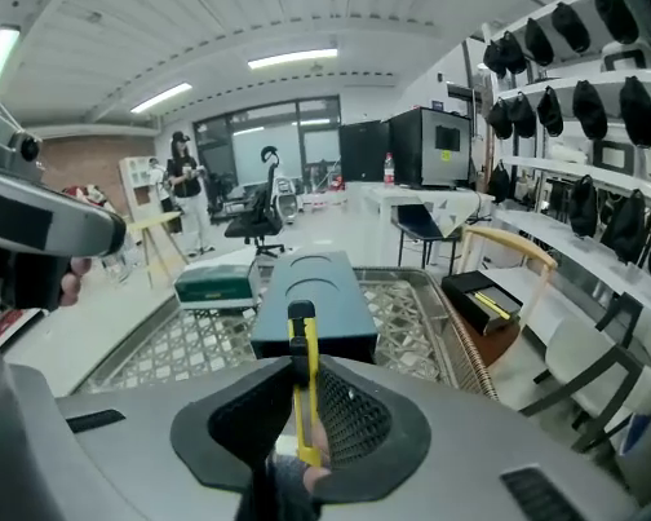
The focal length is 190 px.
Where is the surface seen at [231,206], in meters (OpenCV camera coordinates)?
(-2.107, -1.254, 4.028)

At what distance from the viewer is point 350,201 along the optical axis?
385.0cm

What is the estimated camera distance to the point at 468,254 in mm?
768

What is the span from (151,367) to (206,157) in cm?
511.6

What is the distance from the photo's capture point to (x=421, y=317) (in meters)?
0.333

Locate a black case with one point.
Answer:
(487, 300)

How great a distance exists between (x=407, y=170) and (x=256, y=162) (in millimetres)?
3873

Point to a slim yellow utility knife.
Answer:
(301,367)

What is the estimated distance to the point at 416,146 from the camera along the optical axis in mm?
981

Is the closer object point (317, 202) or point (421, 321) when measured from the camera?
point (421, 321)

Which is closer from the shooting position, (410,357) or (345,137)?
(410,357)

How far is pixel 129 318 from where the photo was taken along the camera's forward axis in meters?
1.179

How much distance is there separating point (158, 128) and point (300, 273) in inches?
222.49

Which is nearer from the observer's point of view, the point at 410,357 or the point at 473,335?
the point at 410,357

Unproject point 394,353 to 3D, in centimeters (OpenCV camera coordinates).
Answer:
(10.6, 13.9, 27.2)

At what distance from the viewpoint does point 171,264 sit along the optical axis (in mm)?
1974

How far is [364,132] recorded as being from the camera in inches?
50.13

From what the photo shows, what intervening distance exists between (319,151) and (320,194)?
94.5 cm

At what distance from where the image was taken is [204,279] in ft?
1.059
